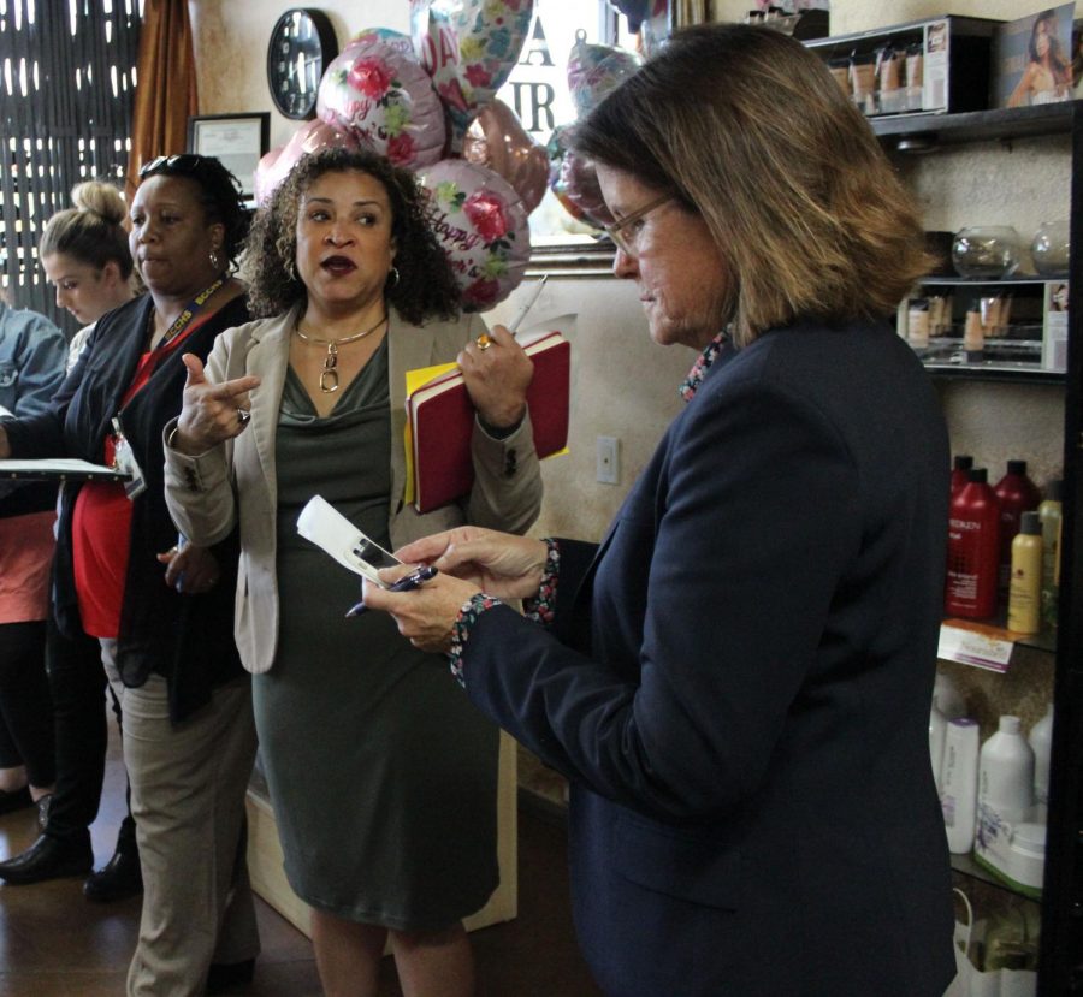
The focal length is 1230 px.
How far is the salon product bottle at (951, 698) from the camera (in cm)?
229.1
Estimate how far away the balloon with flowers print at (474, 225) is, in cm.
250.0
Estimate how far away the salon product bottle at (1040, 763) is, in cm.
213.3
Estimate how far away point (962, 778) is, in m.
2.205
